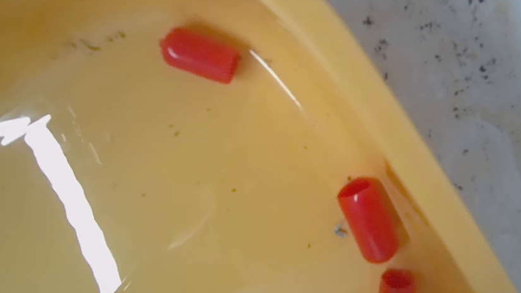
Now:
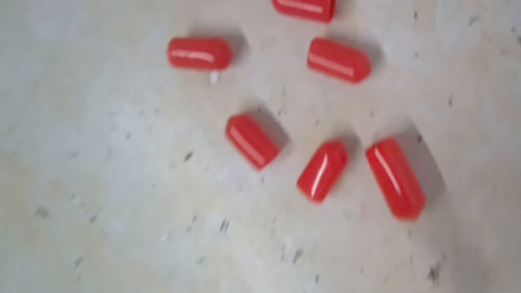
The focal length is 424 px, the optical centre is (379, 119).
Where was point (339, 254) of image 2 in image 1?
out of view
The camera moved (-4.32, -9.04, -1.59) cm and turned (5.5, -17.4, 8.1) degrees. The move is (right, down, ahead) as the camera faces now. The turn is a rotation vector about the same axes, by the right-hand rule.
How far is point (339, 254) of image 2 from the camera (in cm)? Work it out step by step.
Same point in image 1: out of view, so can't triangulate
Estimated depth: about 13.8 cm
